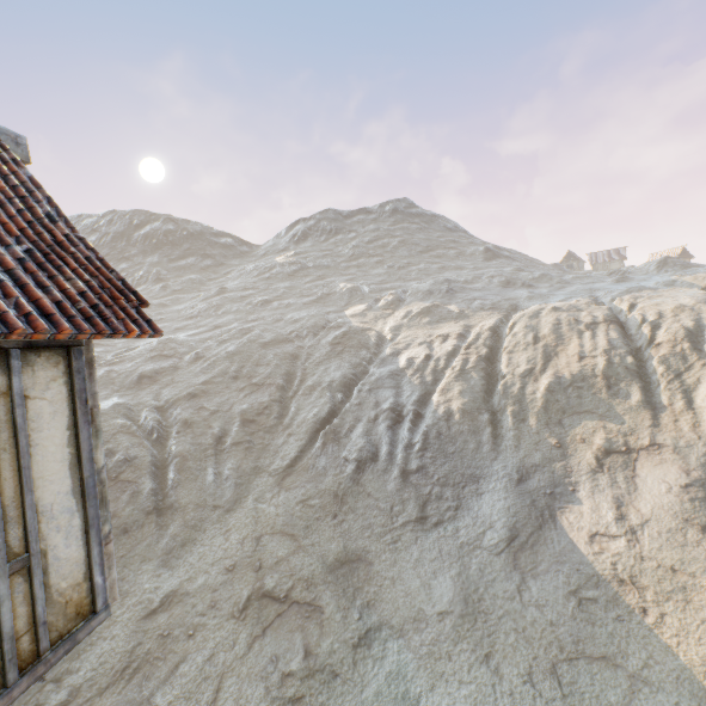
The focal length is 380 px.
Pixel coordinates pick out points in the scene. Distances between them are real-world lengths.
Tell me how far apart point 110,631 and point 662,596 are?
21070 millimetres

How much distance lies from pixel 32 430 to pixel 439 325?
40482 mm

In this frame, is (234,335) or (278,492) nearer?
(278,492)

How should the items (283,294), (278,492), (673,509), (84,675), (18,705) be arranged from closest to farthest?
(18,705) → (84,675) → (673,509) → (278,492) → (283,294)

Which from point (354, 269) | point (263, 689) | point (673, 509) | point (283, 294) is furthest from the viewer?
point (354, 269)

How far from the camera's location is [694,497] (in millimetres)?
17044

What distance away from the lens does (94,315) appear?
3.77m

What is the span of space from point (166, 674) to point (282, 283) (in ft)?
200

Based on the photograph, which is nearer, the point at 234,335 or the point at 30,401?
the point at 30,401

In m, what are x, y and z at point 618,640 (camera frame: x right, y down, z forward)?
(8.81, 9.57, 13.10)

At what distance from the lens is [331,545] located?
18722mm

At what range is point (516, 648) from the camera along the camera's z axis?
1349 cm

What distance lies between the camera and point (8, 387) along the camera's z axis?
3.24 meters

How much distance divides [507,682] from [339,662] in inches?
218

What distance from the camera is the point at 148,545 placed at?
19210mm

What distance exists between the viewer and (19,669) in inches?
125

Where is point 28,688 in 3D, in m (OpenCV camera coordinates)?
(-2.73, 2.82, 3.18)

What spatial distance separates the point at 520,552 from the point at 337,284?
168 feet

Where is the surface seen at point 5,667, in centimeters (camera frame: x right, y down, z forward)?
(-280, 253, 304)

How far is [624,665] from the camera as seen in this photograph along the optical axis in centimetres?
1238

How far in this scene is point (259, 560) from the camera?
17871 mm

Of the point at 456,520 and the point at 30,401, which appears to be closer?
the point at 30,401

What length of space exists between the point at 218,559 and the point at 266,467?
21.8ft
